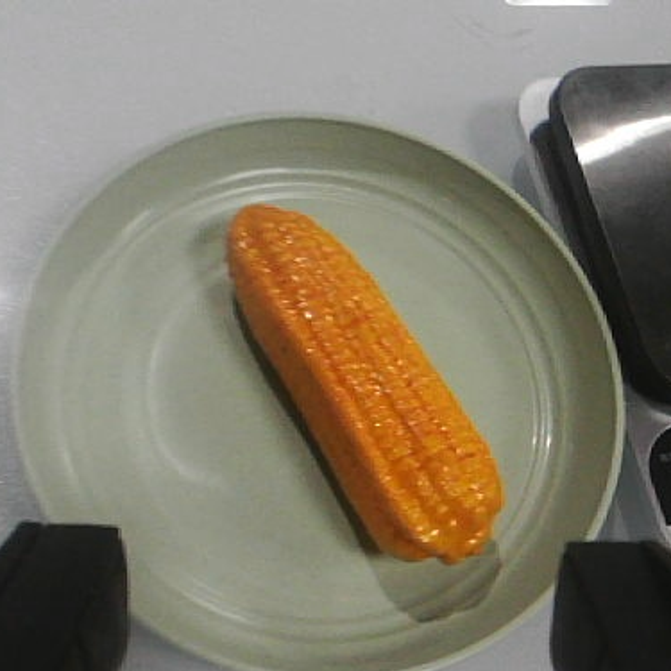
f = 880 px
[INFO] the corn located at <412, 464> est. width: 0.042 meters
[INFO] est. length of the corn located at <412, 464>: 0.135 meters
